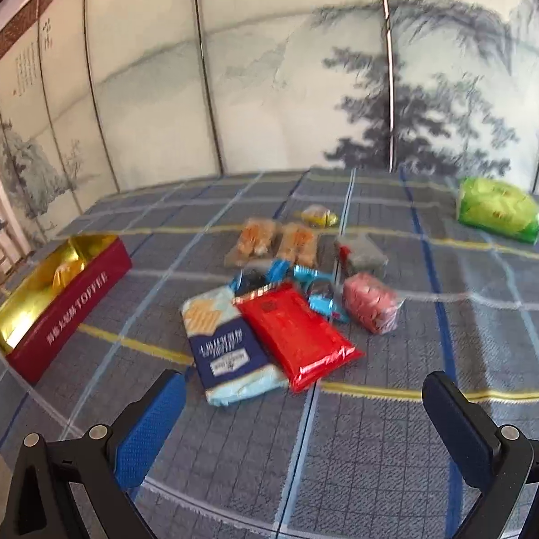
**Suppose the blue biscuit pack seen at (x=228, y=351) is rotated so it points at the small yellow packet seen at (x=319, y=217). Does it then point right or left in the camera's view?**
Right

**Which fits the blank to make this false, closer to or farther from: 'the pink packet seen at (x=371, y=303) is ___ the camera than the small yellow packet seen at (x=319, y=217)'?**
Farther from

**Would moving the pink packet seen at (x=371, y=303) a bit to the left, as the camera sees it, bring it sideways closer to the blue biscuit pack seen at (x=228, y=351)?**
Yes

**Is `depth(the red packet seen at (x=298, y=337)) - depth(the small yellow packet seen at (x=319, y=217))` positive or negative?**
Negative

